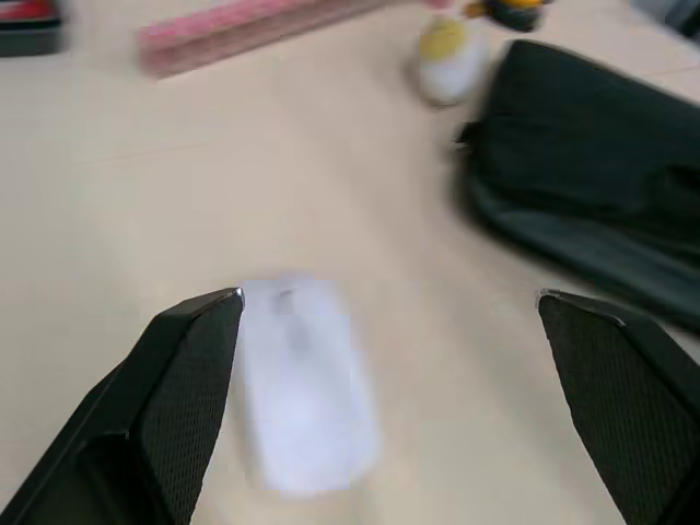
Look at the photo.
The actual distance between the spot at pixel (546,273) and the spot at pixel (541,277) is close to 0.6 cm.
Taking depth into account, the spot at pixel (645,300) and the spot at pixel (172,478) are 31.7 cm apart.
Comparing the spot at pixel (632,423) and the spot at pixel (541,277), the more distant object is the spot at pixel (541,277).
